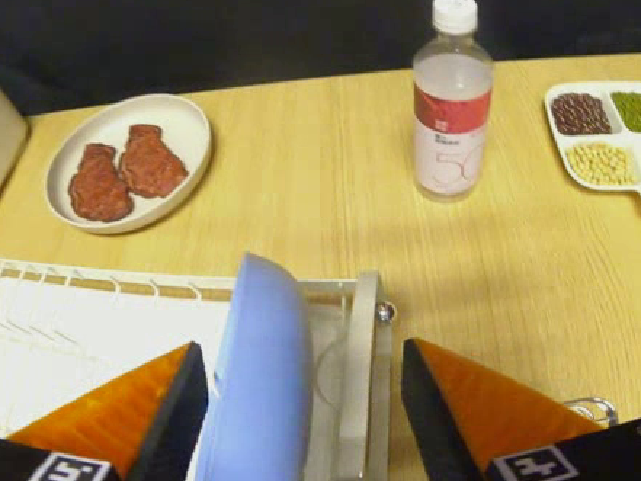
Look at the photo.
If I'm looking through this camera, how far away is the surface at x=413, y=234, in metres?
about 0.368 metres

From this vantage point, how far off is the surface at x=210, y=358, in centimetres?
about 31.9 centimetres

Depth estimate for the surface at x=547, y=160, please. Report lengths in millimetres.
about 383 millimetres

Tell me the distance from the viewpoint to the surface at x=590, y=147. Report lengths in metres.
about 0.363 metres

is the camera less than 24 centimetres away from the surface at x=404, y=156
no

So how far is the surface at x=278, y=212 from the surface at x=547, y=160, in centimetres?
about 24.2 centimetres

